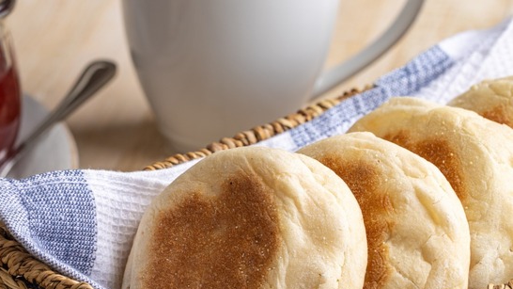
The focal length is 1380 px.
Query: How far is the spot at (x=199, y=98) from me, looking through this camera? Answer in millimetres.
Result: Around 660 mm
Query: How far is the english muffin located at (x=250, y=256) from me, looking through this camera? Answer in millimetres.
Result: Around 487 mm
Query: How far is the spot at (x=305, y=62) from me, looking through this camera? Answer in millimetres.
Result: Around 658 mm
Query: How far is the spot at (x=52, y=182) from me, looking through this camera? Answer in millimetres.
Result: Around 520 mm
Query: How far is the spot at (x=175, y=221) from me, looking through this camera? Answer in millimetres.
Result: Around 504 mm
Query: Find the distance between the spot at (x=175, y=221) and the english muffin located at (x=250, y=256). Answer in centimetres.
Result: Around 3.4 cm
